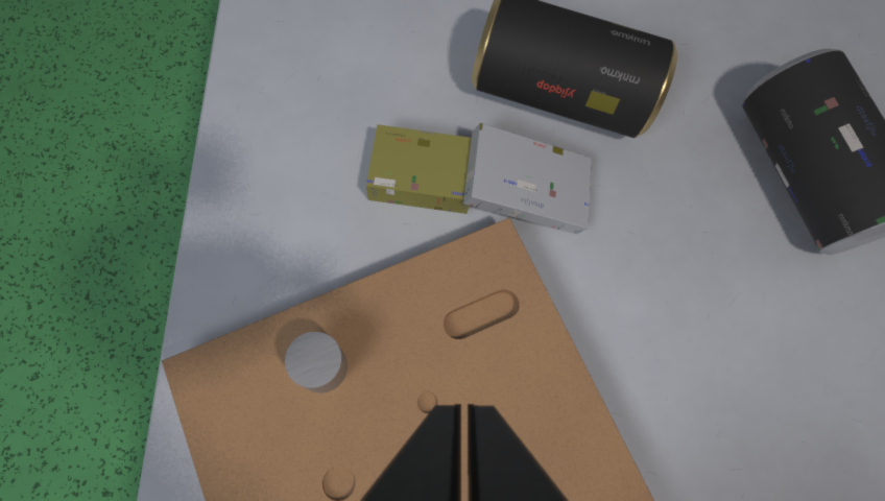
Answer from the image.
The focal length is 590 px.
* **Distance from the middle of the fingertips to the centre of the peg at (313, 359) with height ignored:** 6.8 centimetres
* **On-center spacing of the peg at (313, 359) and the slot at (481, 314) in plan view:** 9.6 centimetres
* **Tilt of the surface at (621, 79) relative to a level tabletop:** 37°
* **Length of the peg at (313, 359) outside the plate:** 3.5 centimetres
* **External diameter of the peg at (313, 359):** 2.8 centimetres
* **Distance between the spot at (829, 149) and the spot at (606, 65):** 14.6 centimetres
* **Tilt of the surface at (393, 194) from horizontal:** 89°
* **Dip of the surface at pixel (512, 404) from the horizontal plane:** 0°
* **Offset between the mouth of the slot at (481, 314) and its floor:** 0.8 centimetres
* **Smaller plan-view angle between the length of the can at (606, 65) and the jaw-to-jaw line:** 17°
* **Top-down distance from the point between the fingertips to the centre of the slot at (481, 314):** 7.6 centimetres
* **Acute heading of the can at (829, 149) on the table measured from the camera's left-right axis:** 72°
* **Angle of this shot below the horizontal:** 72°
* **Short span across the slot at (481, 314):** 1.8 centimetres
